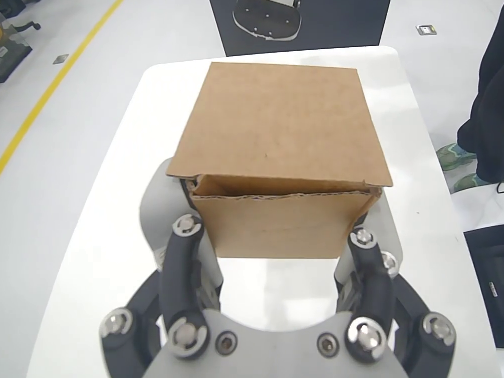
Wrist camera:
width of the carton at (276, 134) ... 3.2 inches
